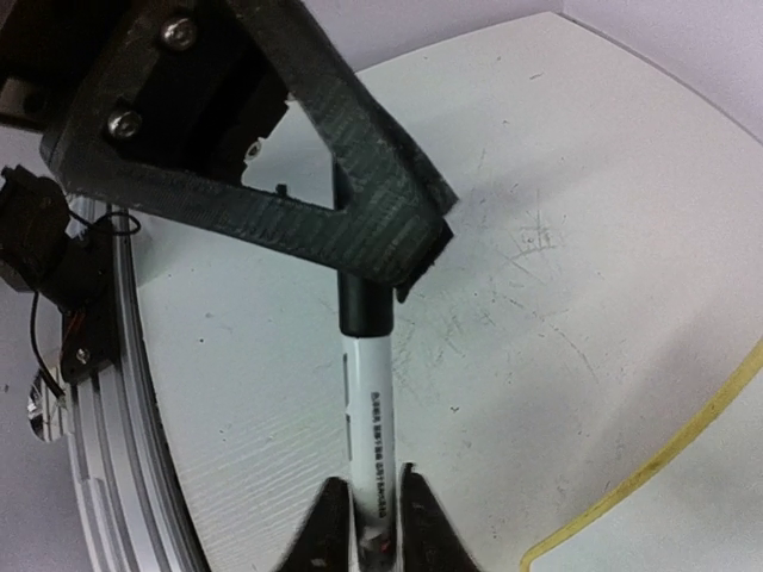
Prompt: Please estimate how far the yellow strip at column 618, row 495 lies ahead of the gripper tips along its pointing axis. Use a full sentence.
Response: The forward distance from the fingertips along the gripper's axis to the yellow strip at column 618, row 495 is 0.7 in.

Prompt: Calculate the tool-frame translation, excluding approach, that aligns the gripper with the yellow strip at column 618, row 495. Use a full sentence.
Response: In the end effector's frame, pointing the fingers straight at the yellow strip at column 618, row 495 calls for a shift of 3.8 in to the right and 1.8 in down.

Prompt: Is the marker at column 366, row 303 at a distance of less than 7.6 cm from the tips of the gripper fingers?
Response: Yes.

